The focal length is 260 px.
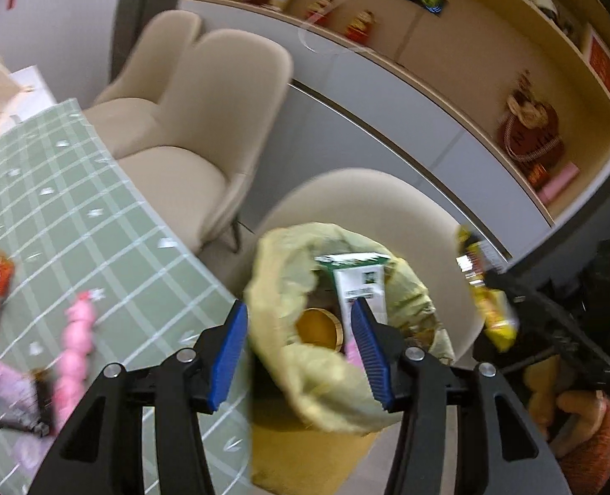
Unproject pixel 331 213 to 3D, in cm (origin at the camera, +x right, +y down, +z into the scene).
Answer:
(3.1, -4.0, 29.8)

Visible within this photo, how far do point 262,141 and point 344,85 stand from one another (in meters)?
0.30

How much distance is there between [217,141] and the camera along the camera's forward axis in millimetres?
752

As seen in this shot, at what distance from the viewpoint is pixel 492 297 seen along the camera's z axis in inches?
6.41

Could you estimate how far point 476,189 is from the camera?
0.62 m

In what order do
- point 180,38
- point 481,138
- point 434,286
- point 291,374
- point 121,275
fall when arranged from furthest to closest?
point 180,38 → point 481,138 → point 434,286 → point 121,275 → point 291,374

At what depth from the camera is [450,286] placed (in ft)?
1.05

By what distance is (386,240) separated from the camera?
0.32 metres

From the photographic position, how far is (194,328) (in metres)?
0.22

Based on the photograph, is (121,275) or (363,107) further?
(363,107)

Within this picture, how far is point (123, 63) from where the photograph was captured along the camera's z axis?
1008 millimetres

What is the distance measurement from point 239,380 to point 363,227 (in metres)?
0.22

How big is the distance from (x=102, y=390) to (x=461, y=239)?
0.796 ft

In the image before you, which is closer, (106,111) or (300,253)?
(300,253)

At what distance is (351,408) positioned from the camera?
6.34 inches

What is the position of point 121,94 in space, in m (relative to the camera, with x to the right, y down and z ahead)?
(-0.861, -0.720, 0.815)

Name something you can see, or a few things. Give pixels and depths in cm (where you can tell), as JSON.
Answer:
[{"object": "green checked tablecloth", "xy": [91, 211], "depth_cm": 22.7}, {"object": "pale yellow bag", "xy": [284, 278], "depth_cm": 21.2}, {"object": "pink sausage string", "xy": [76, 341]}, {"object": "round yellow lid", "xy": [317, 329]}, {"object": "purple wrapper", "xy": [11, 392]}, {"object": "yellow bin", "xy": [301, 459]}]

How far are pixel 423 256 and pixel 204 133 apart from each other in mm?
761
